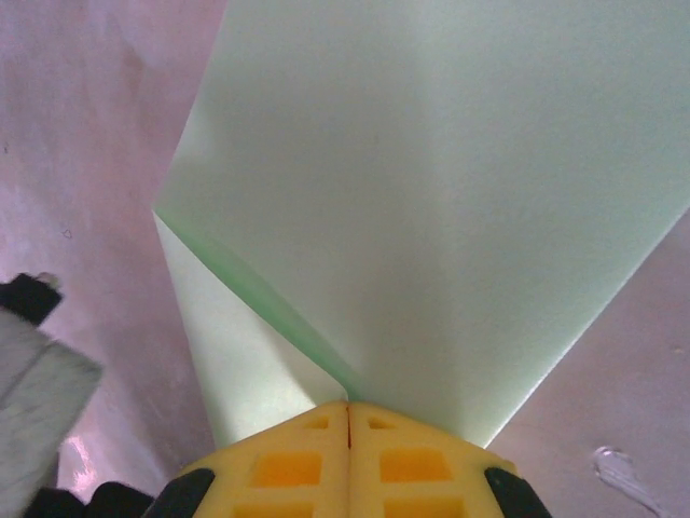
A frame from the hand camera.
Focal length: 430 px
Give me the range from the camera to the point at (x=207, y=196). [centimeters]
It's roughly 10.6 centimeters from the lens.
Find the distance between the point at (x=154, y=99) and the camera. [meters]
Around 0.117 meters.
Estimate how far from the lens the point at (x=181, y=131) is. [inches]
Looks like 4.4 inches.
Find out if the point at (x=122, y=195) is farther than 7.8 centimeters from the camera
Yes
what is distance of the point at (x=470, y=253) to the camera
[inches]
The camera is 2.9 inches from the point at (x=470, y=253).
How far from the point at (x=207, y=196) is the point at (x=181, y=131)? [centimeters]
Estimated: 2.2 centimeters.
